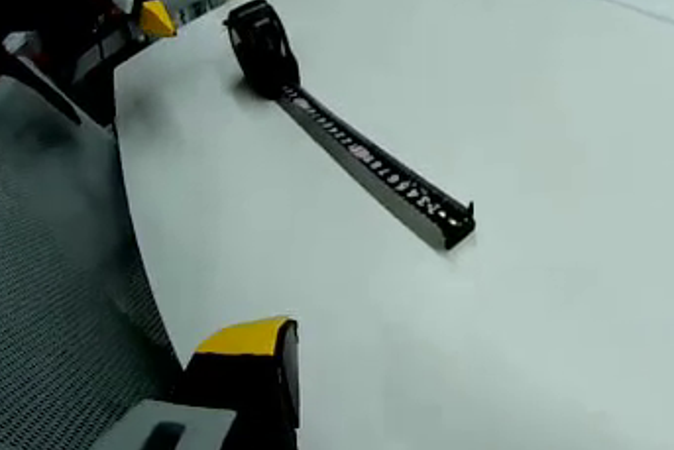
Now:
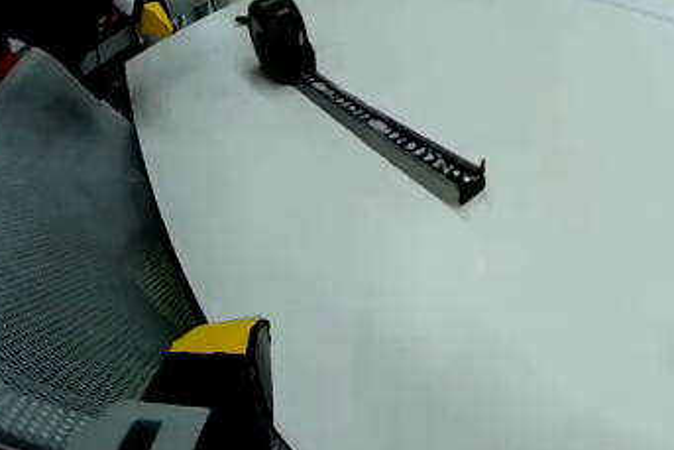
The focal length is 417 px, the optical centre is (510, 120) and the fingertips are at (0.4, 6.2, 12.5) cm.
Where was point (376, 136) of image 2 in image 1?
[358, 165]
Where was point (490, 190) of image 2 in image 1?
[478, 233]
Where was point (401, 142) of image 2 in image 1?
[384, 174]
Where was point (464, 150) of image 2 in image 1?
[453, 182]
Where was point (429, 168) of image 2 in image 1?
[412, 206]
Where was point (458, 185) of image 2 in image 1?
[444, 229]
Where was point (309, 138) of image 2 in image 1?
[291, 162]
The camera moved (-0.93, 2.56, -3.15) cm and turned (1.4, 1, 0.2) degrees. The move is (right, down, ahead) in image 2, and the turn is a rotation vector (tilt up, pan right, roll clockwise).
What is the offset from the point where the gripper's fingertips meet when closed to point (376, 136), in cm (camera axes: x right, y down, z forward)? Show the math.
In image 1: (358, 165)
Lens distortion: small
With the camera's turn undone = (358, 165) rotated by (-1.4, -1, -0.2) degrees = (349, 176)
Parallax in y = 176 − 136 = 40 px
Pixels from centre = 176 − 120 = 56 px
Depth = (focal length × move down − pixels from centre × move ahead) ÷ parallax = (417 × 2.56 − 56 × (-3.15)) ÷ 40 = (1067.52 − (-176.4)) ÷ 40 = 1243.92 ÷ 40 = 31.1 cm
Right of the camera ≈ -10.4 cm
Down from the camera ≈ 1.2 cm
Offset = (right, down, depth) − fingertips = (-10.4, 1.2, 31.1) − (0.4, 6.2, 12.5) = (-10.8, -5.0, 18.6) cm
Between the fingers? no
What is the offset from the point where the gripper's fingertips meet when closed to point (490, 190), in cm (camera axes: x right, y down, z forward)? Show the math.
In image 1: (478, 233)
Lens distortion: small
With the camera's turn undone = (478, 233) rotated by (-1.4, -1, -0.2) degrees = (471, 244)
Parallax in y = 244 − 190 = 54 px
Pixels from centre = 244 − 120 = 124 px
Depth = (focal length × move down − pixels from centre × move ahead) ÷ parallax = (417 × 2.56 − 124 × (-3.15)) ÷ 54 = (1067.52 − (-390.6)) ÷ 54 = 1458.12 ÷ 54 = 27.0 cm
Right of the camera = (x − centre x) × depth ÷ focal length = (490 − 510) × 27.0 ÷ 417 = -1.3 cm
Down from the camera = (y − centre y) × depth ÷ focal length = (190 − 120) × 27.0 ÷ 417 = 4.5 cm
Offset = (right, down, depth) − fingertips = (-1.3, 4.5, 27.0) − (0.4, 6.2, 12.5) = (-1.7, -1.7, 14.5) cm
Between the fingers? no
